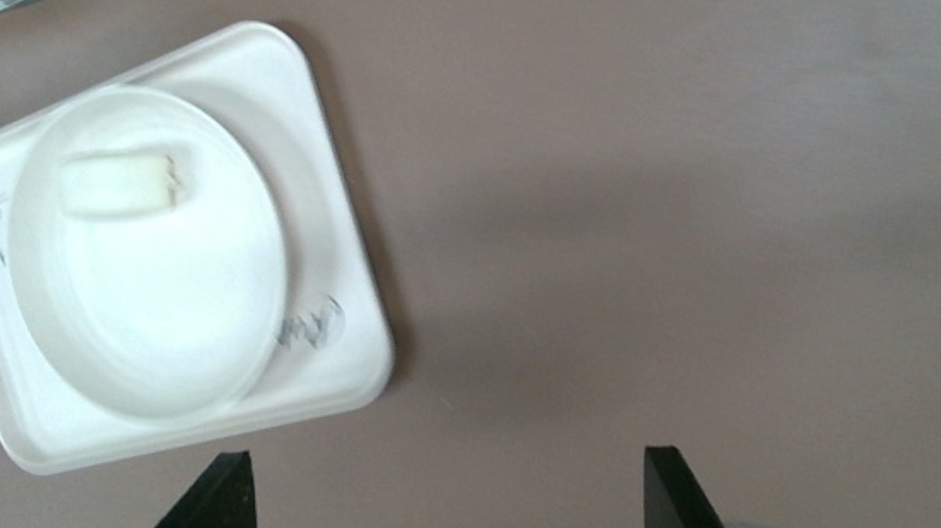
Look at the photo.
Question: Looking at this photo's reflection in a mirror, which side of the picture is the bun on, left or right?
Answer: right

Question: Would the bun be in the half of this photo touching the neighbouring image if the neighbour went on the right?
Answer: no

